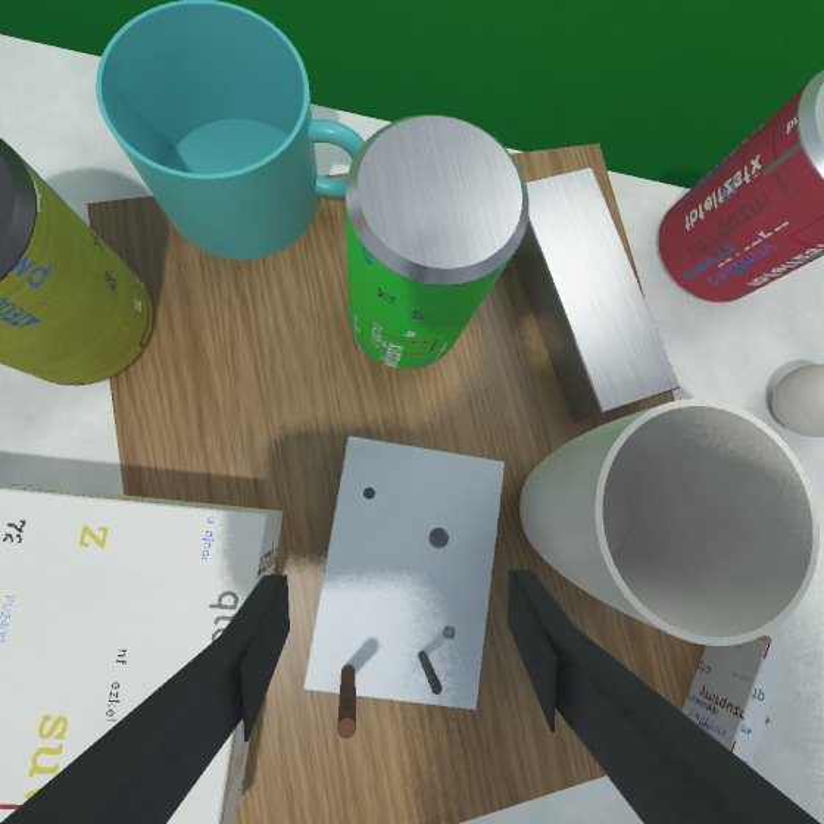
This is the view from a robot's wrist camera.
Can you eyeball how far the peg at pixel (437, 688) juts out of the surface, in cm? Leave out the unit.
4
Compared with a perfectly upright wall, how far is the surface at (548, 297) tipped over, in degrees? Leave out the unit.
0
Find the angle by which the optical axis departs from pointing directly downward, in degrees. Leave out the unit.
12
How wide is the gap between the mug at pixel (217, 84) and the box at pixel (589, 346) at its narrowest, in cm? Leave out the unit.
8
